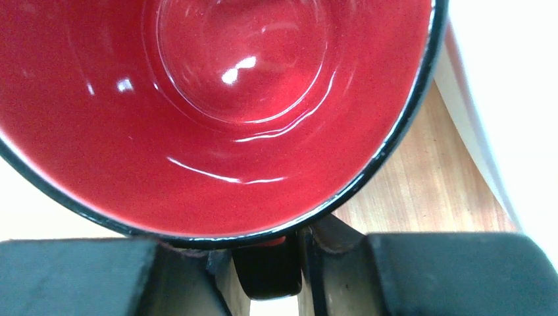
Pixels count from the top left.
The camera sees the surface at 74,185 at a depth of 7.1 cm.
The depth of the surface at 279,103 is 12.9 cm.
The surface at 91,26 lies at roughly 9.9 cm from the camera.
